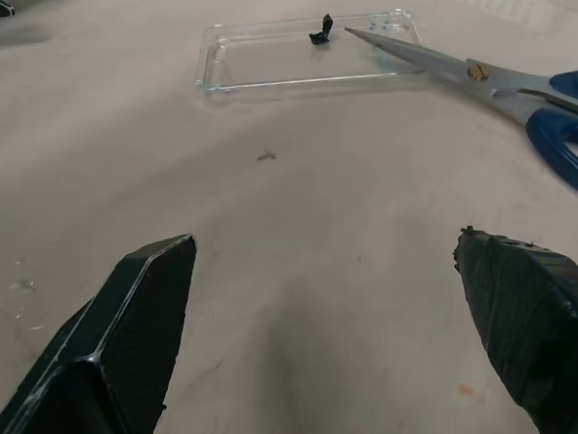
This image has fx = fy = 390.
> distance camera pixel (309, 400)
The depth is 11.1 centimetres.
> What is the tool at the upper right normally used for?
Cutting things
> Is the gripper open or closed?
The gripper is open.
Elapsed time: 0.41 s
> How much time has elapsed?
0.41 s
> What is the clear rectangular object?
A shallow plastic tray or lid
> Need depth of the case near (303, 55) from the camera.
Its depth is about 21.2 centimetres.
